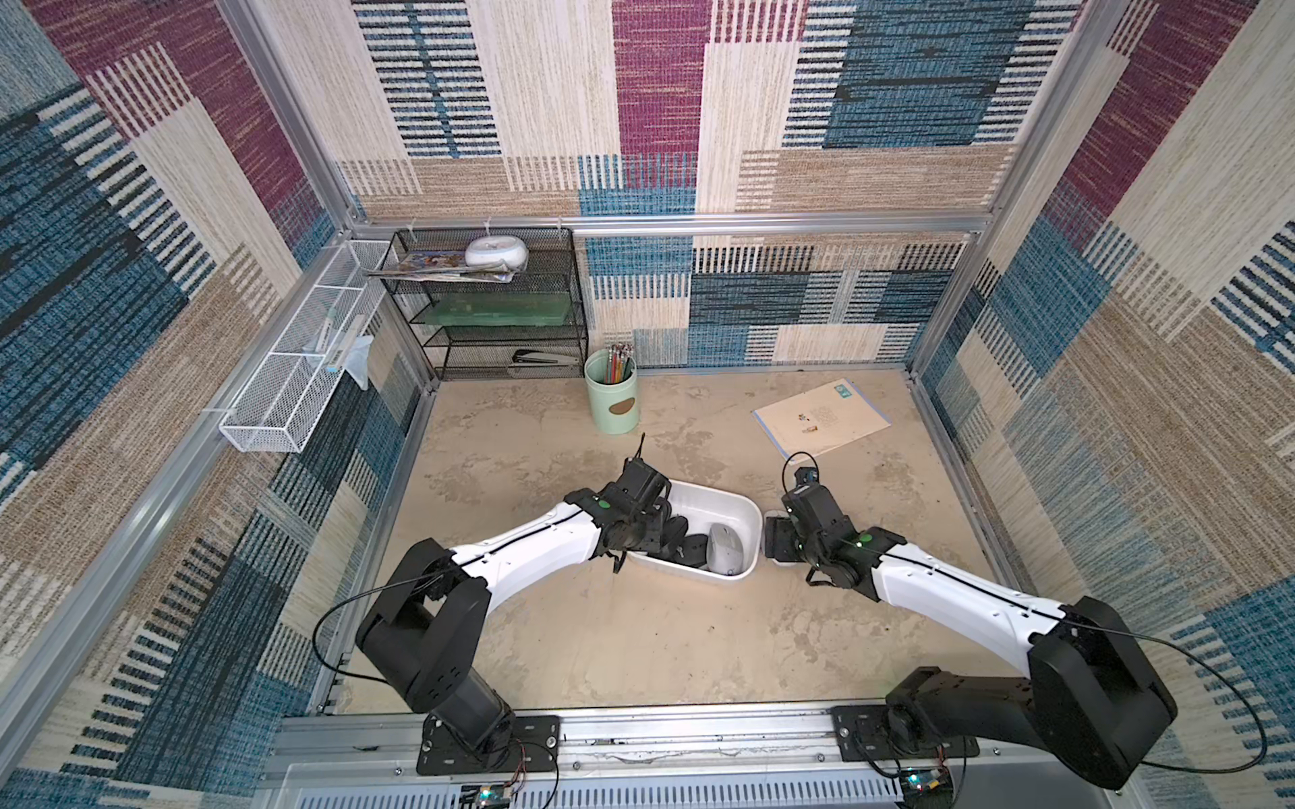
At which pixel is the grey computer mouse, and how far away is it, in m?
(725, 551), 0.889 m
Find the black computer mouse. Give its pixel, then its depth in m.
(691, 551), 0.913 m
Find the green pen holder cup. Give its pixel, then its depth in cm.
(614, 406), 104.0 cm
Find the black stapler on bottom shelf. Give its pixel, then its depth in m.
(521, 356), 1.123 m
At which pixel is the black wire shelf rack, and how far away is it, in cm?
(494, 303), 109.6 cm
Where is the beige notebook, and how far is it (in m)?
(803, 425), 1.122 m
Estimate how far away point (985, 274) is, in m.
1.013
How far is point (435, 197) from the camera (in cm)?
92.2
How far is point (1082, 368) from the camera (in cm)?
78.9
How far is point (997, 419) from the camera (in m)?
0.993
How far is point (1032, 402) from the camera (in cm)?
89.8
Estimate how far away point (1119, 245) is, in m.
0.717
